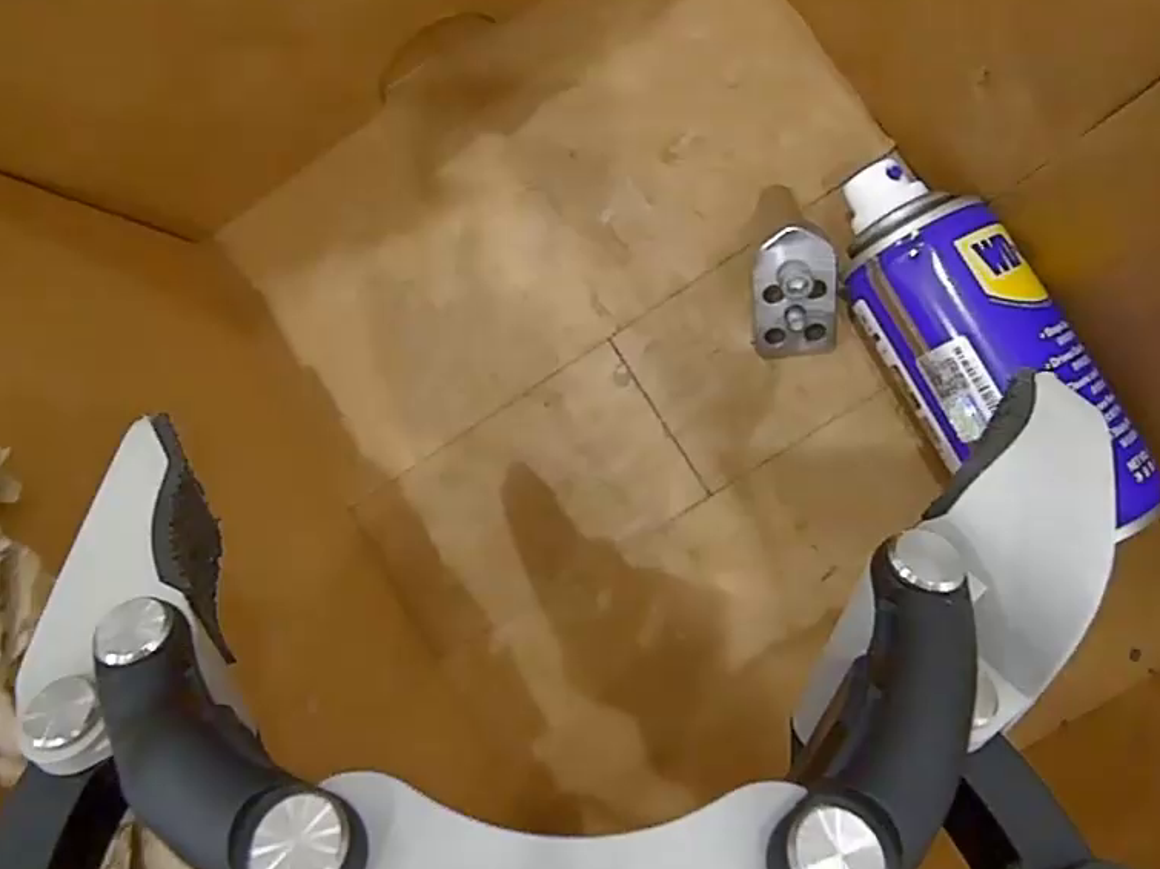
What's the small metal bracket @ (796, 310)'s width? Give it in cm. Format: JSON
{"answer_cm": 2.5}

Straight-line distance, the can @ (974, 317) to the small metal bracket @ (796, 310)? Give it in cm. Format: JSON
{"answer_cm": 5.0}

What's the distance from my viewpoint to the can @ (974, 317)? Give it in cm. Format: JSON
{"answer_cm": 18.3}

